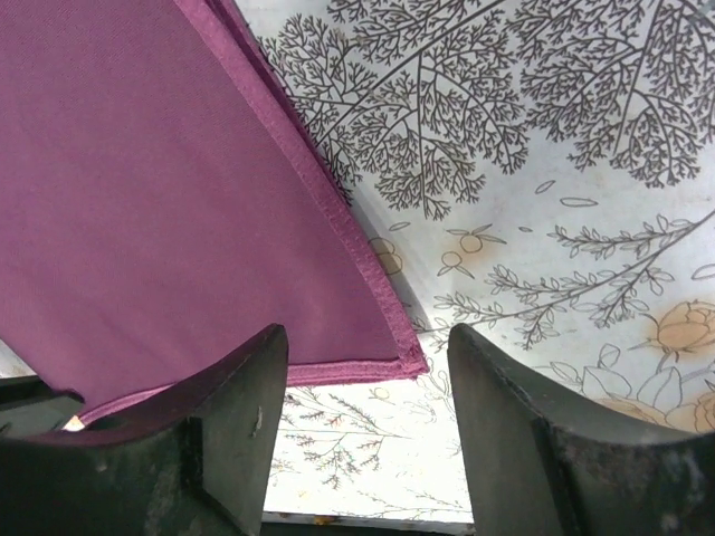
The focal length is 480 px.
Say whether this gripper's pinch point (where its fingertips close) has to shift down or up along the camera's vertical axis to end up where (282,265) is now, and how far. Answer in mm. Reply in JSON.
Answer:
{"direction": "up", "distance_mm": 21}

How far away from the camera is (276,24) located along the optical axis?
0.430 feet

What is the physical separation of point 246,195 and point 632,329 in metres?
0.132

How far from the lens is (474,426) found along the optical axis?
0.112 metres

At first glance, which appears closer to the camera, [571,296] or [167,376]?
[571,296]

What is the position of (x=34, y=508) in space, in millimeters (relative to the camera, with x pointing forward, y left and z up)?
(44, 30, -22)

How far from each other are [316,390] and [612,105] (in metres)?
0.167

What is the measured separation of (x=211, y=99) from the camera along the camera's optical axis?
151 mm

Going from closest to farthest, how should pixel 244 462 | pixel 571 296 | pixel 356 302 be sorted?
pixel 244 462, pixel 571 296, pixel 356 302

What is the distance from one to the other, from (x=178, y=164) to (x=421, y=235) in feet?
0.294

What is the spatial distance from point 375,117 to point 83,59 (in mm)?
102

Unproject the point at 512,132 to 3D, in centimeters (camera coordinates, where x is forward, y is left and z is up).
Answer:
(12.5, -4.0, 3.5)

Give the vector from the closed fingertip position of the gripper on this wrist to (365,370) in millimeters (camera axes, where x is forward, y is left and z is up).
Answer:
(44, 0, -21)

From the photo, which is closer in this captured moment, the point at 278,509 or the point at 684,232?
the point at 684,232

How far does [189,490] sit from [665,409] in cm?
15.6

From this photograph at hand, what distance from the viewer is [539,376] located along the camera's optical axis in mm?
97

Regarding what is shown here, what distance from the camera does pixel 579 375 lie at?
16.3 cm

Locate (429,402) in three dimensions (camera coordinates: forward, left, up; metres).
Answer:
(0.200, -0.030, -0.056)

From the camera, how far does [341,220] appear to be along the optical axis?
15.6 cm

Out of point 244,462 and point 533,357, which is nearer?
point 244,462

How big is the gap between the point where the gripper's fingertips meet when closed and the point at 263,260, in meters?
0.058

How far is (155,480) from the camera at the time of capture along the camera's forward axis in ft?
0.198

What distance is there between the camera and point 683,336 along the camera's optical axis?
0.459ft

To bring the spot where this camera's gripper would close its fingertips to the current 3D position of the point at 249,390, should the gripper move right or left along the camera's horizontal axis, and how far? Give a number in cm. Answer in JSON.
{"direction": "left", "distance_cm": 2.6}

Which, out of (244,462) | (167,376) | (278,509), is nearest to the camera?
(244,462)

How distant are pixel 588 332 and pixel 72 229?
21.6 cm

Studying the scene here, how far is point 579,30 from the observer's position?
10.6cm
